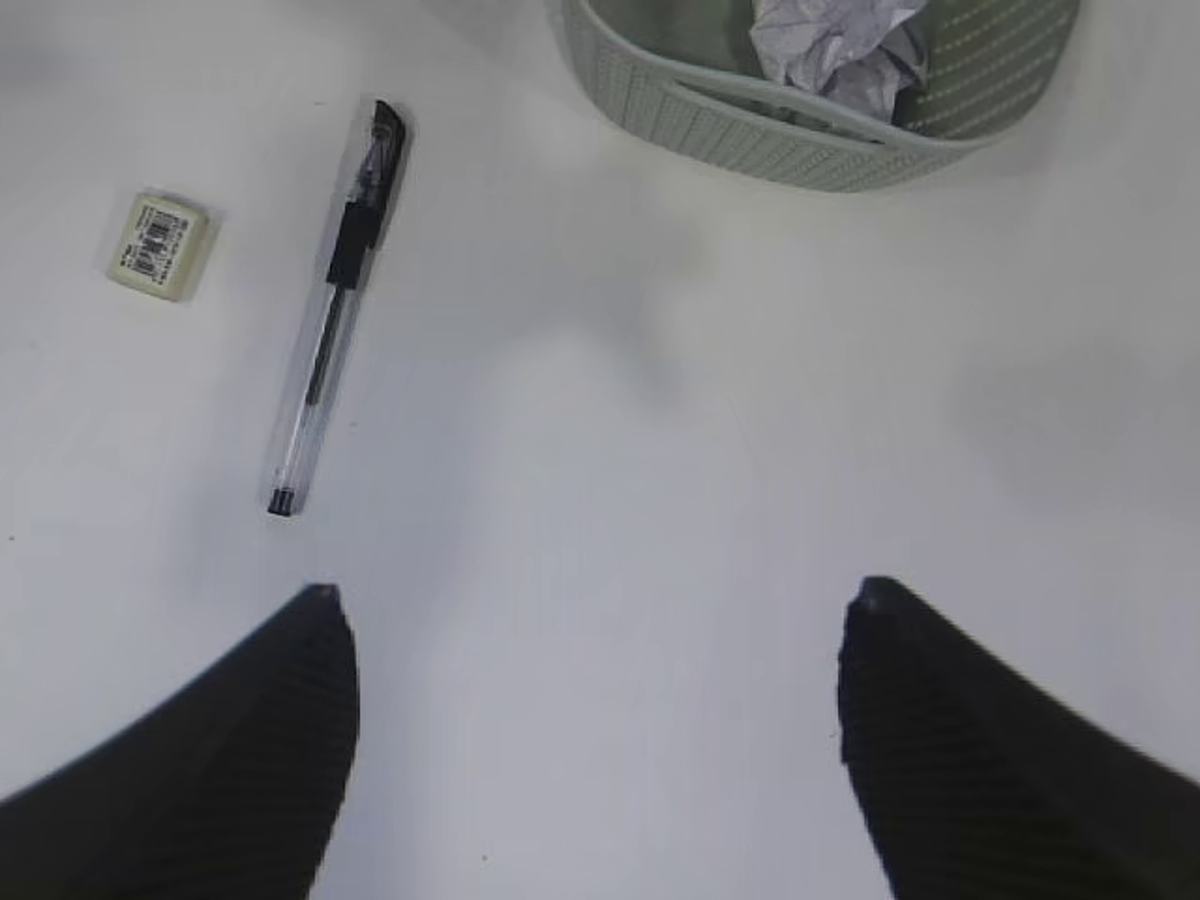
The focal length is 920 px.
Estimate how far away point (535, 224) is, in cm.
34.0
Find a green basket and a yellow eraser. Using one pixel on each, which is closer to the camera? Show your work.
Green basket: at (788, 141), depth ~ 27.8 cm
Yellow eraser: at (156, 246), depth ~ 31.4 cm
Depths: 27.8 < 31.4
Closer to the camera: green basket
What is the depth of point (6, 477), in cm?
31.6
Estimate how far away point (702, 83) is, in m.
0.253
